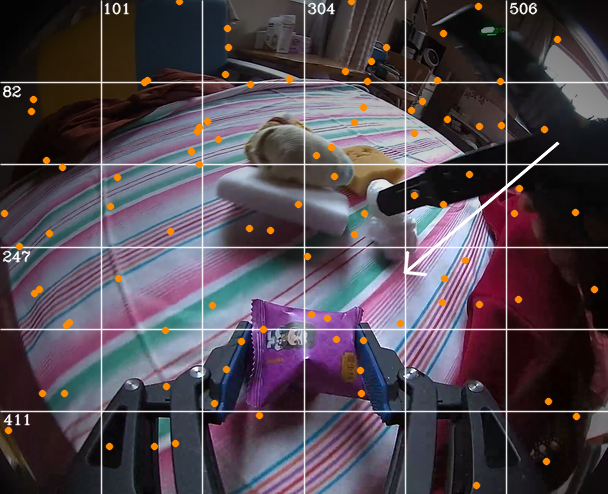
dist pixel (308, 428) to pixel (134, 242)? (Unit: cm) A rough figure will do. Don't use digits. Seventeen centimetres
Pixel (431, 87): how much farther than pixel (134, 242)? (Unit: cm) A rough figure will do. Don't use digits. One hundred twenty-nine centimetres
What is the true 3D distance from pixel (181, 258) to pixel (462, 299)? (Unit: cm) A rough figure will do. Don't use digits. Twenty-three centimetres
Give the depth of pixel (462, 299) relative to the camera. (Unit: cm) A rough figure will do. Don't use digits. Eighteen centimetres
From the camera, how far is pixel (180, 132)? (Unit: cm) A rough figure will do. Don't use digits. Twenty-four centimetres
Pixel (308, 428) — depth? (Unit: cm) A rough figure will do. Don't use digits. Ten centimetres
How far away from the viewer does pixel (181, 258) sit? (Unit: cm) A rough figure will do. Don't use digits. Fourteen centimetres
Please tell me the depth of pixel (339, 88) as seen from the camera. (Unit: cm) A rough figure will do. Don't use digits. Fifty centimetres
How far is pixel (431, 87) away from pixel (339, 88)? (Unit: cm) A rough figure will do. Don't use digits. One hundred eighty-five centimetres
